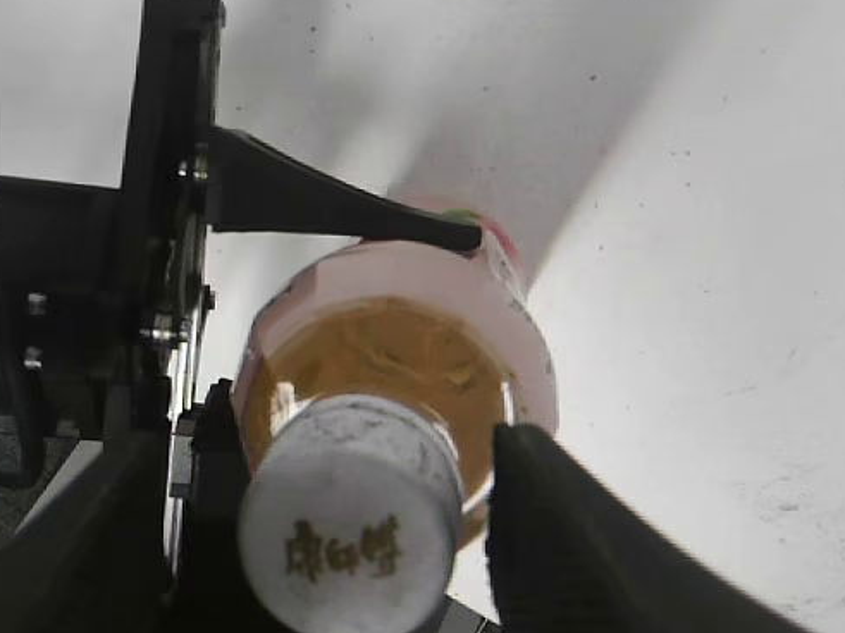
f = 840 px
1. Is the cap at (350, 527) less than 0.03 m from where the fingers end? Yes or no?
yes
